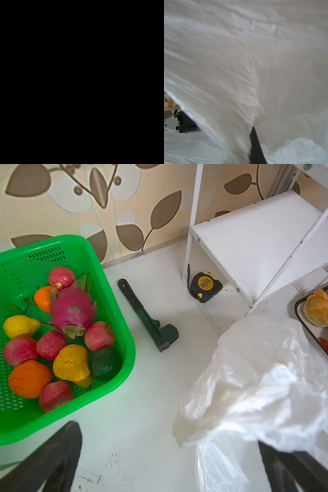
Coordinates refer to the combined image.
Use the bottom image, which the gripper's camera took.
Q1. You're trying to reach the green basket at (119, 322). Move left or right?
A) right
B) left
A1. B) left

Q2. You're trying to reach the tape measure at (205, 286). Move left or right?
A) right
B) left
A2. A) right

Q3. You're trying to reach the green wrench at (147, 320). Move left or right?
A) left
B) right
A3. A) left

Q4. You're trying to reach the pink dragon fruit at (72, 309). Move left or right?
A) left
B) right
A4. A) left

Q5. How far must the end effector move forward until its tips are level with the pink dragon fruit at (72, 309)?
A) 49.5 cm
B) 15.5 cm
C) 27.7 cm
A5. C) 27.7 cm

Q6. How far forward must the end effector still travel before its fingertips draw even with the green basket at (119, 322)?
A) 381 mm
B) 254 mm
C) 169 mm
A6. B) 254 mm

